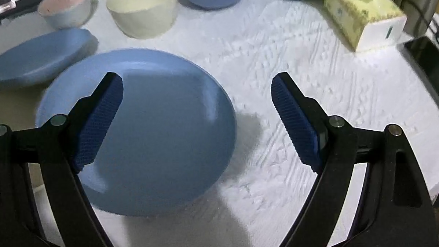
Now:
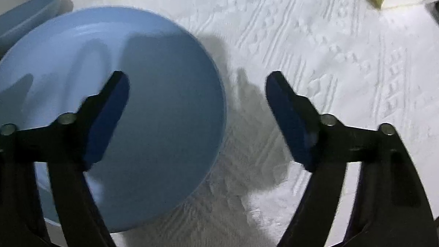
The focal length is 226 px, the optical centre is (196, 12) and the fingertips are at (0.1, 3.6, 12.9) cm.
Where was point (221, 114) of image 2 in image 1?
[233, 130]
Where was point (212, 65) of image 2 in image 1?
[224, 96]
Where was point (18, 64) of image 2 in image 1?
[59, 99]
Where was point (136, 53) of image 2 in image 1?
[163, 86]
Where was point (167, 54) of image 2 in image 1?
[189, 88]
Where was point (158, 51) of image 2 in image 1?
[180, 86]
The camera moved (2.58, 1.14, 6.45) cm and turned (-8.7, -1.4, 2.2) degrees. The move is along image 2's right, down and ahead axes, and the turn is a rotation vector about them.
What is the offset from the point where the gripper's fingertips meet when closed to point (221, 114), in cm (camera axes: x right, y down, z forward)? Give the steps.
In image 1: (233, 130)
Lens distortion: too large to triangulate
Depth ≈ 13.5 cm
Right of the camera ≈ 1.6 cm
Down from the camera ≈ 6.6 cm
From the fingertips = (right, down, depth) − fingertips = (1.6, 6.6, 13.5) − (0.1, 3.6, 12.9) = (1.5, 3.0, 0.6) cm
Between the fingers? no
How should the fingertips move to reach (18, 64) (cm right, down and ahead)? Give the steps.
In image 1: (59, 99)
Lens distortion: too large to triangulate
Depth ≈ 15.4 cm
Right of the camera ≈ -16.1 cm
Down from the camera ≈ 4.7 cm
From the fingertips = (right, down, depth) − fingertips = (-16.1, 4.7, 15.4) − (0.1, 3.6, 12.9) = (-16.2, 1.1, 2.5) cm
Between the fingers? no
